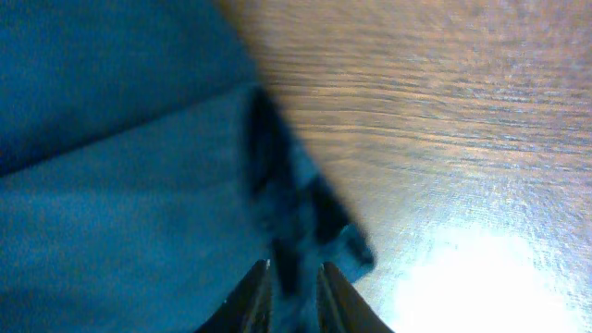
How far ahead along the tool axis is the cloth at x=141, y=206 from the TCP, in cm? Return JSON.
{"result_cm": 6.8}

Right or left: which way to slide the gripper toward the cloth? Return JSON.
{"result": "left"}

